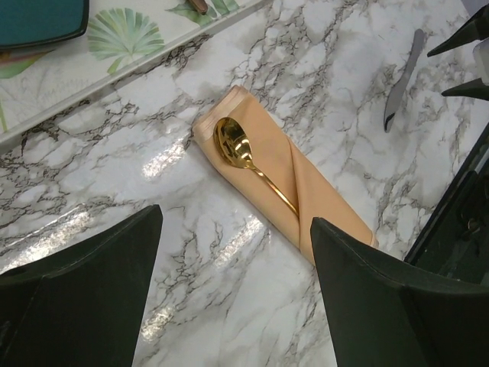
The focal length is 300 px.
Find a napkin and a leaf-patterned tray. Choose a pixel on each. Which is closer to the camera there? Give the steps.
Napkin: pixel (277, 157), depth ≈ 32.4 cm
Leaf-patterned tray: pixel (130, 34), depth ≈ 28.2 cm
Depths: 28.2 < 32.4
Closer to the camera: leaf-patterned tray
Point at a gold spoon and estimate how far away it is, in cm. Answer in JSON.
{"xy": [231, 141], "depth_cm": 29.0}
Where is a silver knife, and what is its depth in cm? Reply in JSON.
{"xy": [394, 99], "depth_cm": 45.1}
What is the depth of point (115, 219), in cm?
25.9
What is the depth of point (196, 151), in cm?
30.1
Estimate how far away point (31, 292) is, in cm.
6.5
